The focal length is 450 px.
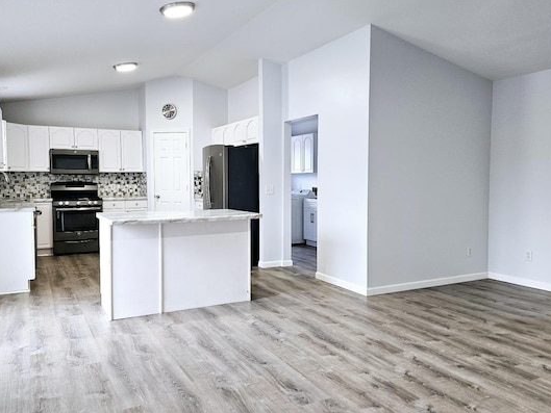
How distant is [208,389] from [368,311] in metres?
1.99

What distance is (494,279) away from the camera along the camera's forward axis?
5.64m

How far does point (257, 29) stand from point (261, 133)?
144 centimetres

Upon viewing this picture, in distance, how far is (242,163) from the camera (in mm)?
6285

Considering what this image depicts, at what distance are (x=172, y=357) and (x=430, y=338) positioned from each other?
195 centimetres

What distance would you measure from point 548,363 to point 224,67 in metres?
5.38

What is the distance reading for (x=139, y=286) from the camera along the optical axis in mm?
4049

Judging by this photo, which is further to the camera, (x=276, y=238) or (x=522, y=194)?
(x=276, y=238)

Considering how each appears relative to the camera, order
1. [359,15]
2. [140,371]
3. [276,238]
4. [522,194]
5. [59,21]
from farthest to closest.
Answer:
[276,238] → [522,194] → [359,15] → [59,21] → [140,371]

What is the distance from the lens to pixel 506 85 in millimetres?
5436

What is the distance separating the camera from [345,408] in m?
2.46

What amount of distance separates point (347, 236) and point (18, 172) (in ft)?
18.6

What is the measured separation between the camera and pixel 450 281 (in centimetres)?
537

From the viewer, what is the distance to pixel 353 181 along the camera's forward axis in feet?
16.1

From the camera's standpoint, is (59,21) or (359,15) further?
(359,15)

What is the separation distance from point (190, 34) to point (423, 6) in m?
2.39

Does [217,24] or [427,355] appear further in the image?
[217,24]

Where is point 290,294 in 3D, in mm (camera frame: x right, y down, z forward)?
(153, 935, 4814)

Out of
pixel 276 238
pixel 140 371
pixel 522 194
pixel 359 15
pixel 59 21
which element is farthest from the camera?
pixel 276 238

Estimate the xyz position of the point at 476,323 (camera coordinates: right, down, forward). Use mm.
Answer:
(1718, 997, 3939)

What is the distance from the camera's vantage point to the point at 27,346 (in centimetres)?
331

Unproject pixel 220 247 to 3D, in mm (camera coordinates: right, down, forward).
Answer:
(-541, 397, 4426)

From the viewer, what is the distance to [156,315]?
13.4 feet
